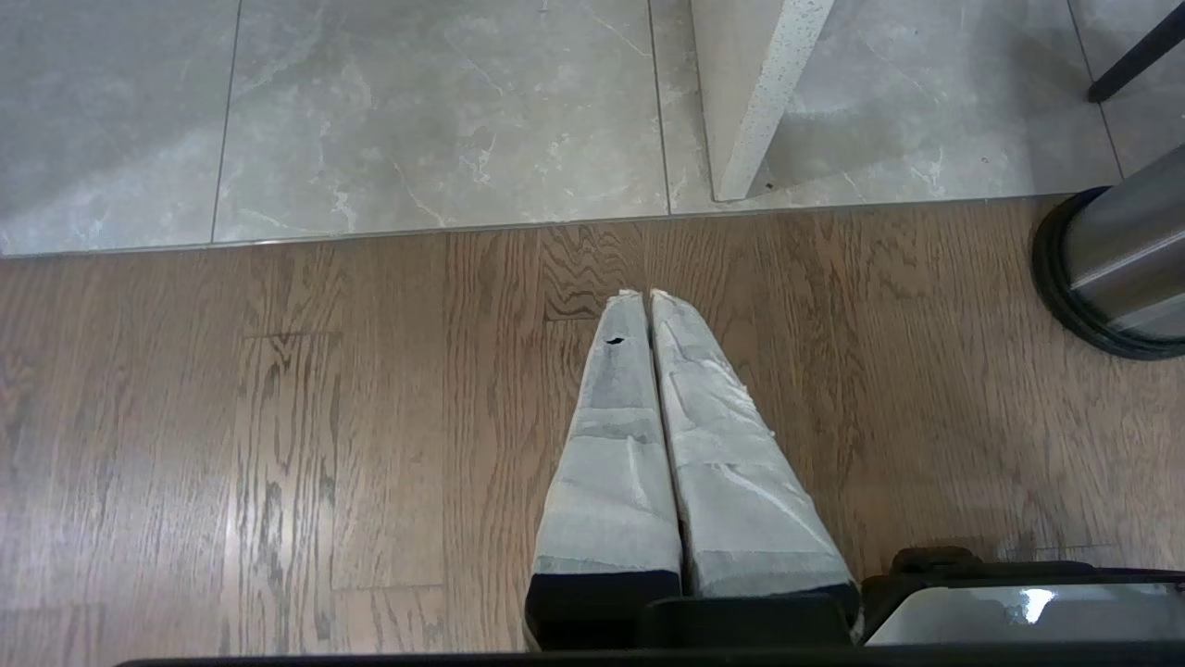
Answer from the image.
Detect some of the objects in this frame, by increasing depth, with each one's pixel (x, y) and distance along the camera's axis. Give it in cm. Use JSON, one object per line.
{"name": "white speckled panel", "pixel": [752, 54], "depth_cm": 56.9}
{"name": "stainless steel trash can", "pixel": [1108, 263], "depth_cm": 65.6}
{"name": "white speckled panel", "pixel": [893, 100], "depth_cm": 82.8}
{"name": "white speckled panel", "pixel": [354, 116], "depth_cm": 84.3}
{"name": "white speckled panel", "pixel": [112, 112], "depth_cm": 85.0}

